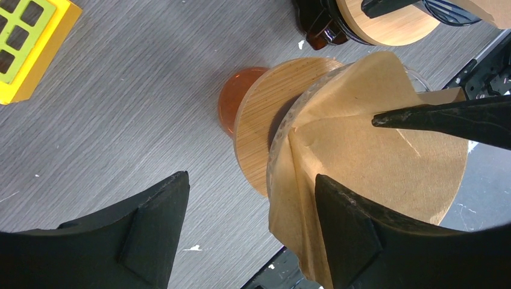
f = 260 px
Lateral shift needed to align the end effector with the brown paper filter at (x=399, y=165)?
8.0 centimeters right
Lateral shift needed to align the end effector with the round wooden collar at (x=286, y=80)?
2.1 centimeters right
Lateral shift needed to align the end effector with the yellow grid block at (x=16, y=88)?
18.9 centimeters left
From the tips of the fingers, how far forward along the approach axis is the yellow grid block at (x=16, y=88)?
8.6 centimeters
